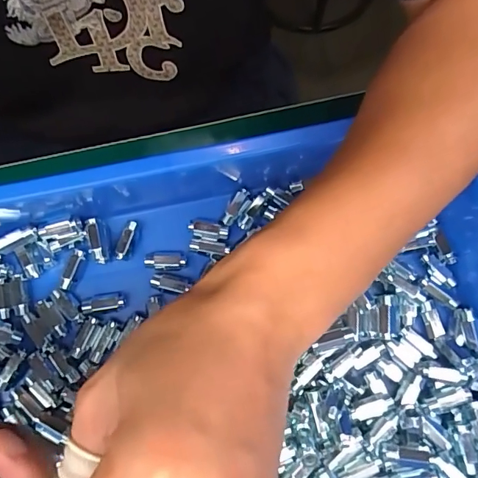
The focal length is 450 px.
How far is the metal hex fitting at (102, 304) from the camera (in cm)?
30.0
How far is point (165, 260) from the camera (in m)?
0.30
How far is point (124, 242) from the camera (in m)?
0.30
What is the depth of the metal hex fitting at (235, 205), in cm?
31.0
